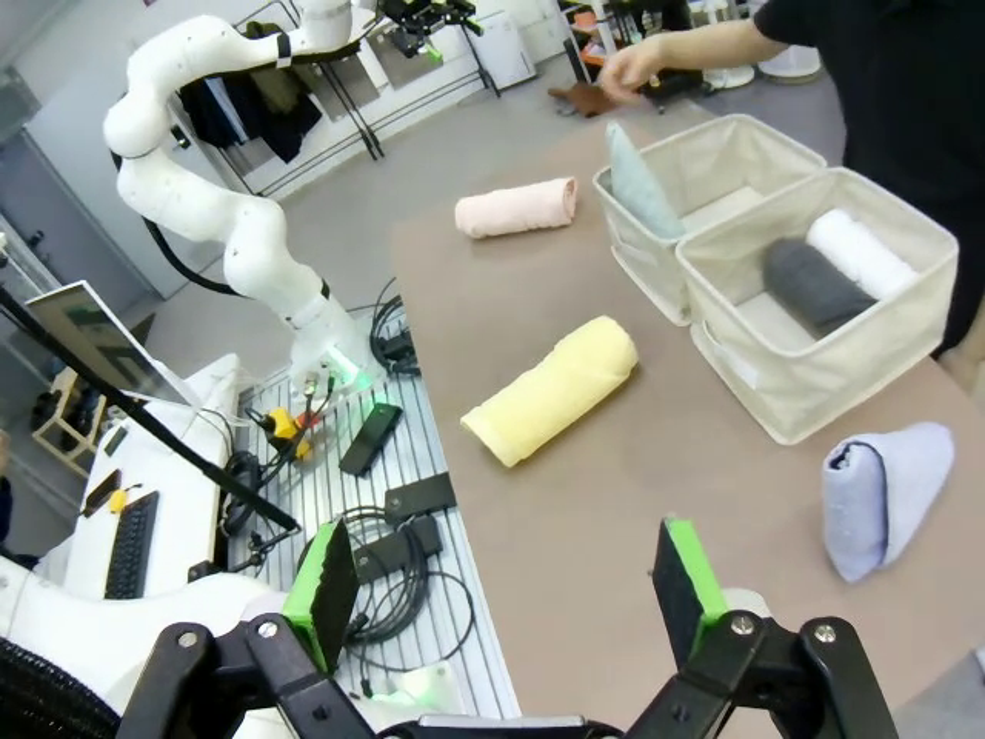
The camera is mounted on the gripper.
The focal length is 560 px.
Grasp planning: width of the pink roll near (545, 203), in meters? Around 0.078 m
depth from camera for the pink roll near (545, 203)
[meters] Around 0.921 m
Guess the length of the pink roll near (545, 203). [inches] Around 8.6 in
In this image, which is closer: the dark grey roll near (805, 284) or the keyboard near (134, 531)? The dark grey roll
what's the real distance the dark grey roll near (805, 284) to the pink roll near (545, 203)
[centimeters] Around 47.9 cm
